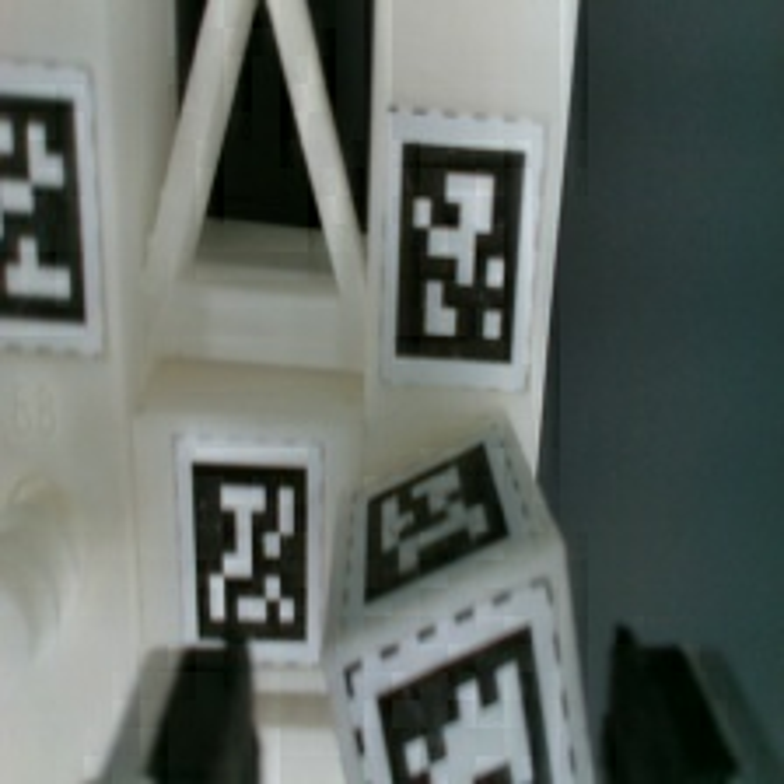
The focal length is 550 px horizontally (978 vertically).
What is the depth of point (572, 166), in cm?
18.7
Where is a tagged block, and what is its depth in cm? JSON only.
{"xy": [449, 656], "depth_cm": 7.0}
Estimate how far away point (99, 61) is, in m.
0.084
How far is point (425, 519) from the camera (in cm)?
8.4
